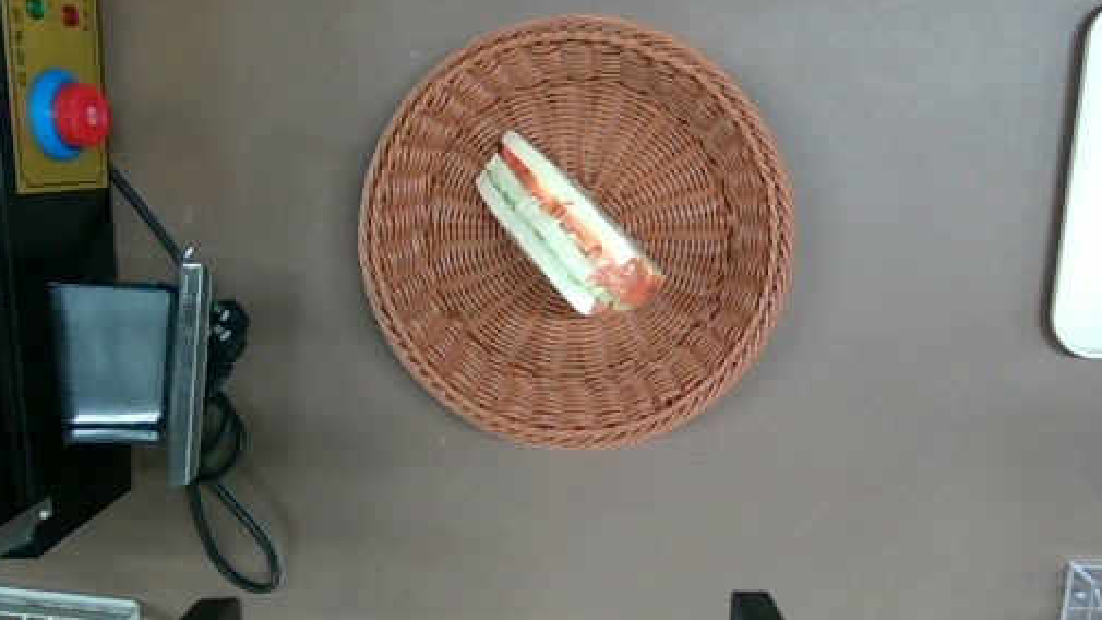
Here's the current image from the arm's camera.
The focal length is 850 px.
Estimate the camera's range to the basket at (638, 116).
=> Roughly 60.2 centimeters.
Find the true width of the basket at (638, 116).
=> Roughly 29.3 centimeters.
